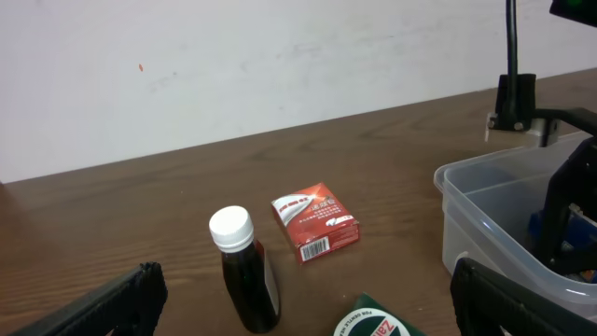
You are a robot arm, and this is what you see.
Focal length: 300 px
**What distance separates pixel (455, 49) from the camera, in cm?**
57.8 centimeters.

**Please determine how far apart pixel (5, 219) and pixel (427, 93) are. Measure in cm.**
That's roughly 78.5 centimeters.

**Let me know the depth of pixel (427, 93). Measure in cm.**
61.6 centimeters, roughly.

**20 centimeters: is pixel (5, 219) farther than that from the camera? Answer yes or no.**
Yes

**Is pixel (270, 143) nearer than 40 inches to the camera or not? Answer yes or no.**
Yes

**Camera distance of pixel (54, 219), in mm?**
Looks like 462 millimeters.

